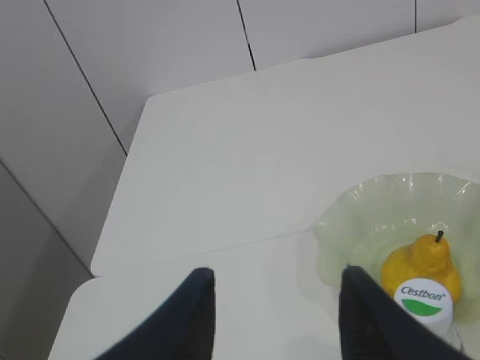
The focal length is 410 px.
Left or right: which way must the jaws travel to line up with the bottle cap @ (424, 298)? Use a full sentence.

The bottle cap @ (424, 298) is positioned to the gripper's right.

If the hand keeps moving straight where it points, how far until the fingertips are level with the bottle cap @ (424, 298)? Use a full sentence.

The approach depth from the fingertips to the bottle cap @ (424, 298) is about 4.0 in.

